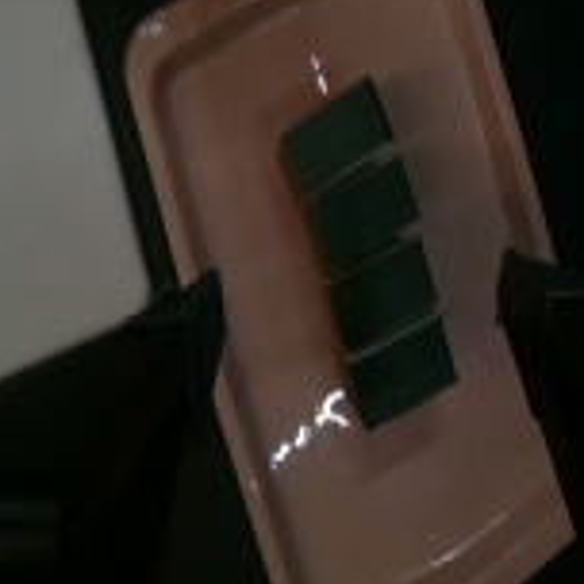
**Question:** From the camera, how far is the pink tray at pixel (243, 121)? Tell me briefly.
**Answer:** The pink tray at pixel (243, 121) has a depth from the camera of 23.6 centimetres.

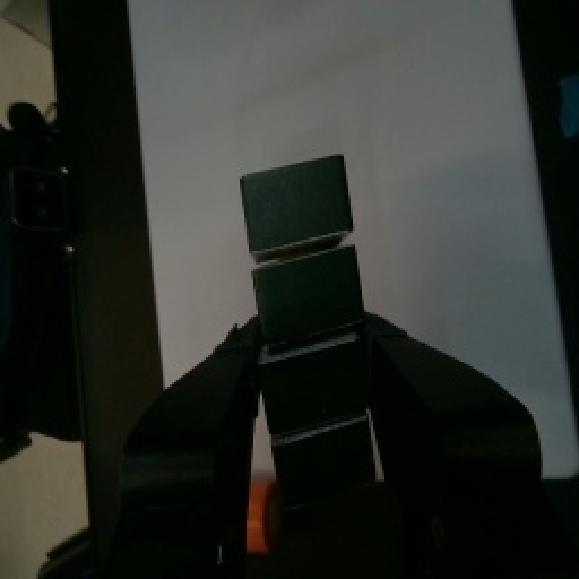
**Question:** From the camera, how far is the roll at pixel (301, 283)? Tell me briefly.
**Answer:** The roll at pixel (301, 283) has a depth from the camera of 11.3 centimetres.

